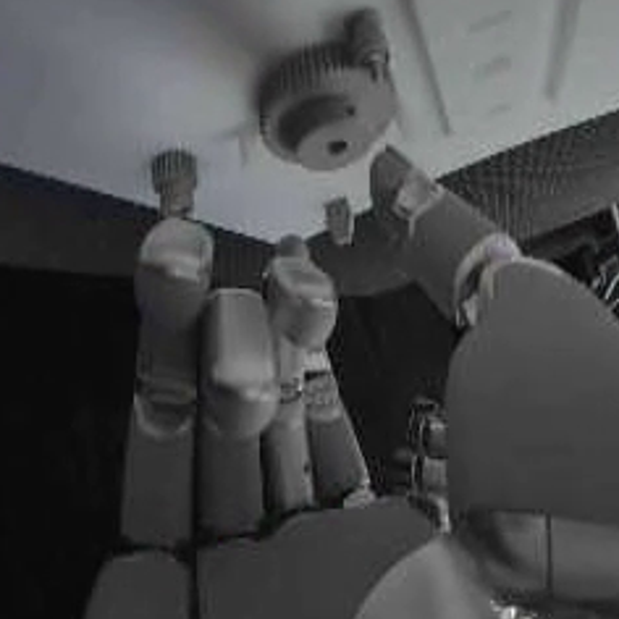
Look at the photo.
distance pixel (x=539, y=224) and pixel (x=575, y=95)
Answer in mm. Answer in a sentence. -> A string stretched from pixel (x=539, y=224) to pixel (x=575, y=95) would measure 398 millimeters.
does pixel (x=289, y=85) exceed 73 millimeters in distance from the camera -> Yes.
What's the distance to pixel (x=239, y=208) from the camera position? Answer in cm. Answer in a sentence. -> The estimated depth of pixel (x=239, y=208) from the camera is 23.2 centimeters.
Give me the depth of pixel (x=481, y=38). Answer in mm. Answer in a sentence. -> Seen from the camera, pixel (x=481, y=38) lies at a depth of 112 millimeters.
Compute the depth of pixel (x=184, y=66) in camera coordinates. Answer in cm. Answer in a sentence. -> From the viewpoint of this photo, pixel (x=184, y=66) is 11.3 centimeters away.
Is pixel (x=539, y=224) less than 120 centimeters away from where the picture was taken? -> Yes.
